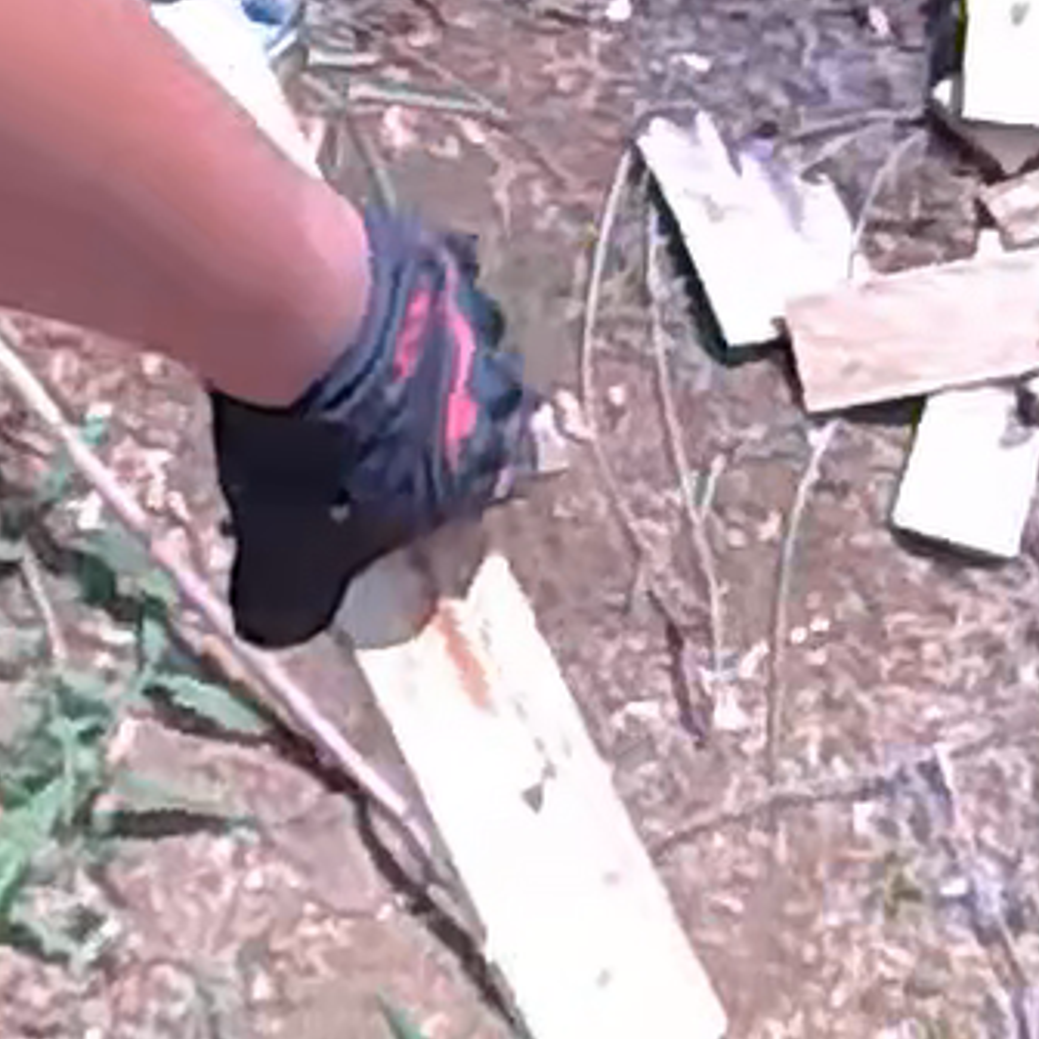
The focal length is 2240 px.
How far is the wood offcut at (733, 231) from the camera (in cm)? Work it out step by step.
Edges: (662, 116), (765, 346)
Physical size: about 19.0 cm
Size in the image = sqrt((765 - 662)^2 + (346 - 116)^2) = 252 px
Distance from the camera = focal length * physical size / size in the image = 2240 * 19.0 / 252 = 168.9 cm
